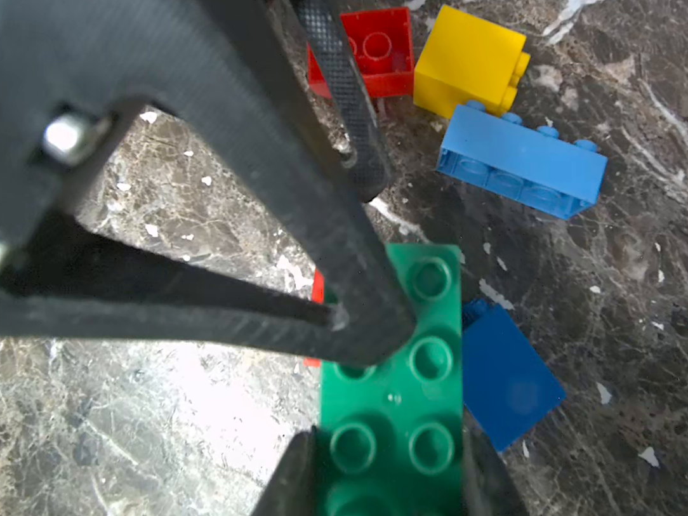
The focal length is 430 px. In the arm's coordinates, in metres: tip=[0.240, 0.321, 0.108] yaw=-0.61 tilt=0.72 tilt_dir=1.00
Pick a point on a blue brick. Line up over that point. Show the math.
Blue brick: at (512, 159)
Spot straight below the gripper: (384, 452)
Error right in the picture ≈ 0.049 m
Error up in the picture ≈ 0.085 m
Picture right, in the arm's axes = (cos(yaw), sin(yaw)) = (cos(-0.61), sin(-0.61)) = (0.820, -0.573)
Picture up, in the arm's axes = (-sin(yaw), cos(yaw)) = (0.573, 0.820)
Move = error right · picture right + error up · picture up = 0.049 · (0.820, -0.573) + 0.085 · (0.573, 0.820) = (0.089, 0.042) m
New position = tip + move = (0.240, 0.321) + (0.089, 0.042) = (0.329, 0.363) m
Length of the move = √(0.089² + 0.042²) = 0.098 m
Lined up to begin with (within 0.02 m)? 0.098 ≥ 0.02, so no
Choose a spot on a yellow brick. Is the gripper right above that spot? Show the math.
Yellow brick: at (474, 59)
Spot straight below the gripper: (384, 452)
Error right in the picture ≈ 0.035 m
Error up in the picture ≈ 0.127 m
Picture right, in the arm's axes = (cos(yaw), sin(yaw)) = (cos(-0.61), sin(-0.61)) = (0.820, -0.573)
Picture up, in the arm's axes = (-sin(yaw), cos(yaw)) = (0.573, 0.820)
Move = error right · picture right + error up · picture up = 0.035 · (0.820, -0.573) + 0.127 · (0.573, 0.820) = (0.101, 0.084) m
New position = tip + move = (0.240, 0.321) + (0.101, 0.084) = (0.341, 0.405) m
Length of the move = √(0.101² + 0.084²) = 0.131 m
Lined up (within 0.02 m)? 0.131 ≥ 0.02, so no
